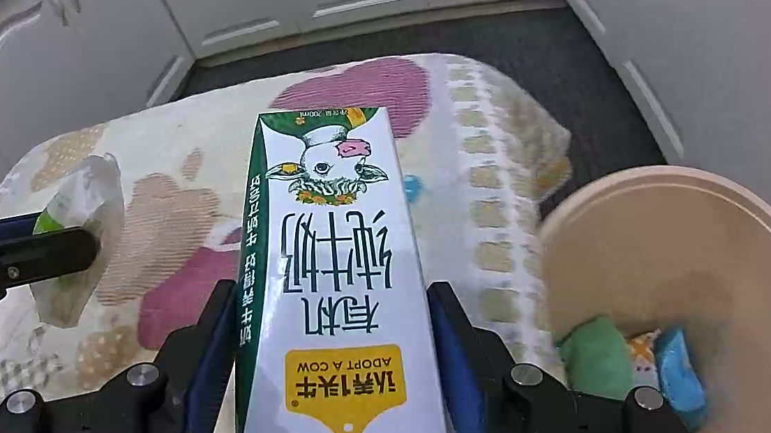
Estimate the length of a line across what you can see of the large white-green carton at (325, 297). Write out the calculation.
Real span ≈ 4.8 cm
Edge pixels: (237, 297), (425, 297)
Apparent span = 425 - 237 = 188 px
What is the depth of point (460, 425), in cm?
7.6
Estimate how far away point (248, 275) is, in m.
0.11
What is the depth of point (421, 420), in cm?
8.1
